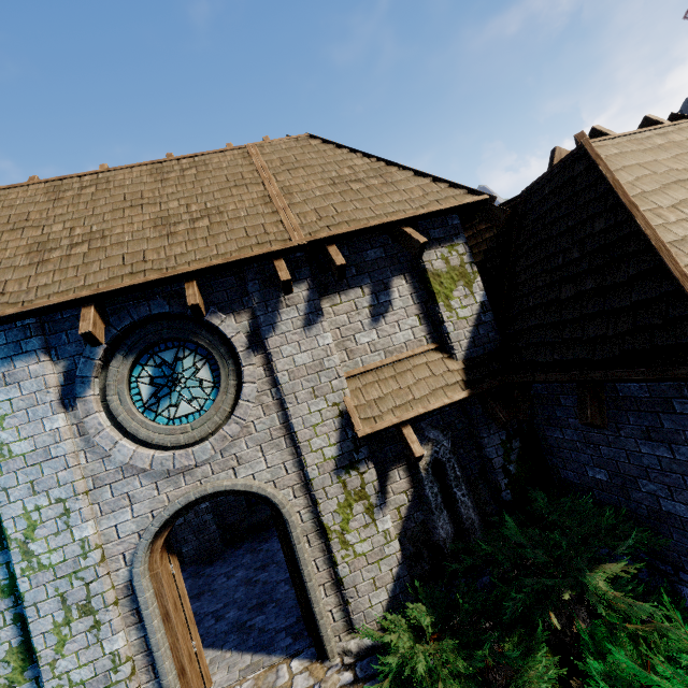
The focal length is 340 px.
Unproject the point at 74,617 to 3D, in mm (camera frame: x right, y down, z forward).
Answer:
(-3458, 3514, 4418)

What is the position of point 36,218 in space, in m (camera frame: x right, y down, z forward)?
(-5.19, -2.11, 5.80)

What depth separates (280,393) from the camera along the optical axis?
5.34 meters

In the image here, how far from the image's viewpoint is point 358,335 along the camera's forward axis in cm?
578

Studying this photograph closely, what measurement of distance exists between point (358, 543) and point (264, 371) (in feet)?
9.69

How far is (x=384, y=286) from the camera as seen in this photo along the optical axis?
5.97 meters

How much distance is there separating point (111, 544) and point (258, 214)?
5.33 metres

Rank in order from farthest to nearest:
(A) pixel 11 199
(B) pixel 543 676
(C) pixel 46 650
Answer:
(A) pixel 11 199 > (C) pixel 46 650 > (B) pixel 543 676

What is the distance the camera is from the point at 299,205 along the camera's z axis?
5918mm

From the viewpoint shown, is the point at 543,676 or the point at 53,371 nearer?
the point at 543,676

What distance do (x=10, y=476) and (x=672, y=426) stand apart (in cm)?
814

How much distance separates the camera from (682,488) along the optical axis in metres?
4.02

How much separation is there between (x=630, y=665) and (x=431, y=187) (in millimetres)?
6596

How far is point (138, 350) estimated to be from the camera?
5.16 meters

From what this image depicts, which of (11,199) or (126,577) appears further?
(11,199)

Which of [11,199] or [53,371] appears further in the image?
[11,199]

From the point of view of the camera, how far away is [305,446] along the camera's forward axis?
17.1 feet

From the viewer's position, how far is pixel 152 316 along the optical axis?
16.9 ft

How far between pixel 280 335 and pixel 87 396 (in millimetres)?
2781

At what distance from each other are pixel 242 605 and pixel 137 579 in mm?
3216

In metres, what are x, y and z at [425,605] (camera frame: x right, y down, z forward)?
(1.07, 3.45, 4.54)

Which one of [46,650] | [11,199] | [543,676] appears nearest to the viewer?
[543,676]

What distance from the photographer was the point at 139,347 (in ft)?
17.0
